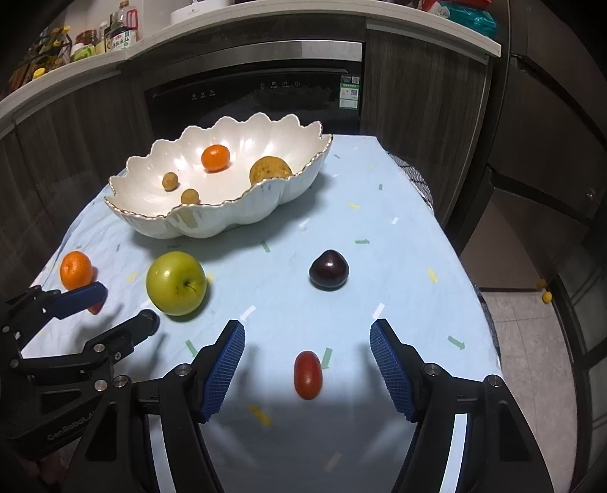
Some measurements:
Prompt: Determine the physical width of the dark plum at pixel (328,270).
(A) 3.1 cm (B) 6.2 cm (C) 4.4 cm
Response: A

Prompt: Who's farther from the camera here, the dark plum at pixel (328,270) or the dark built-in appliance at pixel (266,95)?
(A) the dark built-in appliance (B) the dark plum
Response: A

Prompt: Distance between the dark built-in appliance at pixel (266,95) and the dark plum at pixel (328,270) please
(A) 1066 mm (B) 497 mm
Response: B

